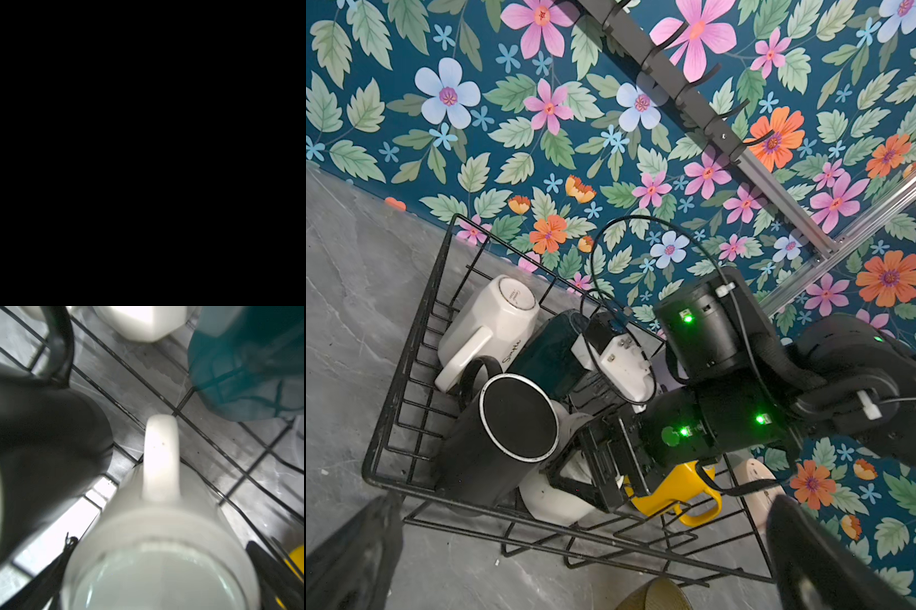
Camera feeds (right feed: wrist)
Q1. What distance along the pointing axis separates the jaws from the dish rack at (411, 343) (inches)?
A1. ~8 in

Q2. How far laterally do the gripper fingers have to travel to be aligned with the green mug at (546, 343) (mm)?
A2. 42 mm left

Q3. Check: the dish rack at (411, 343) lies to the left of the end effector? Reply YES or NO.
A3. YES

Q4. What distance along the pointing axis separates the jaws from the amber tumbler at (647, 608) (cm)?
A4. ~12 cm

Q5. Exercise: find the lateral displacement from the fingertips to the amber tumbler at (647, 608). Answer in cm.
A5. 6 cm right

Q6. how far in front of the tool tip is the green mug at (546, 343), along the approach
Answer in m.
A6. ~0.31 m

